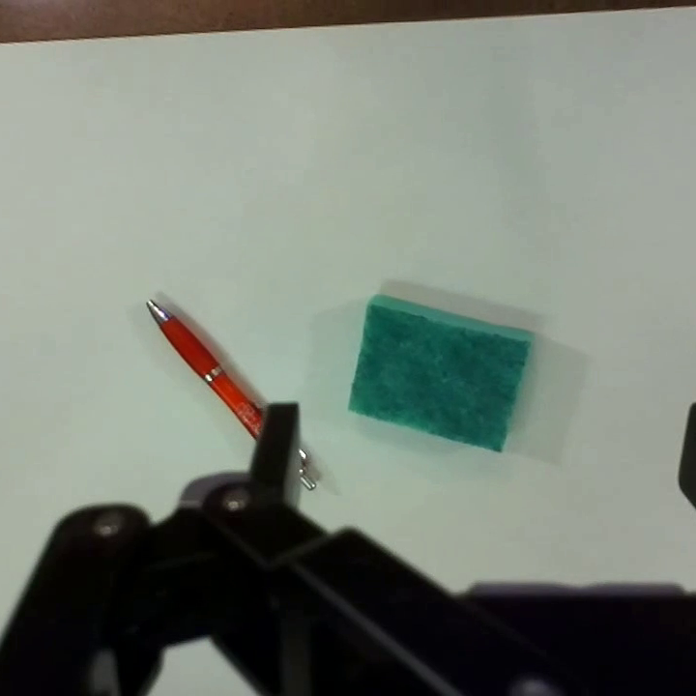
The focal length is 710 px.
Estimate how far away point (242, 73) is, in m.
0.349
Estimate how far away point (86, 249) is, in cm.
39.7
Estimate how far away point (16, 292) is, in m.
0.416
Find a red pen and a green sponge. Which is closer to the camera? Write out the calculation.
Red pen: at (197, 356), depth ≈ 39.2 cm
Green sponge: at (442, 361), depth ≈ 35.3 cm
Depths: 35.3 < 39.2
Closer to the camera: green sponge
